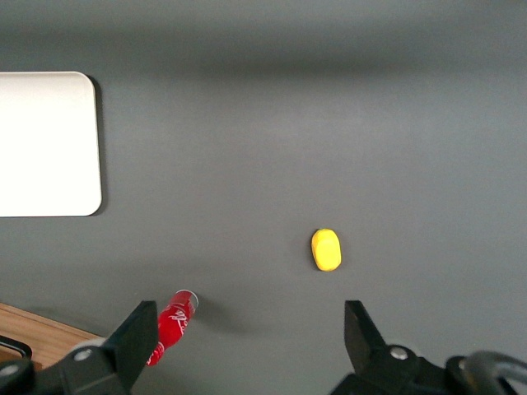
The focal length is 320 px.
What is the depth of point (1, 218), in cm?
61.0
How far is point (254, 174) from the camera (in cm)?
60.1
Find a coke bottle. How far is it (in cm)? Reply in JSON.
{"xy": [174, 323], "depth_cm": 51.7}
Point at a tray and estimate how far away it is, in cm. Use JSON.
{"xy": [49, 144], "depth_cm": 59.3}
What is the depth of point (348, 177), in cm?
60.2
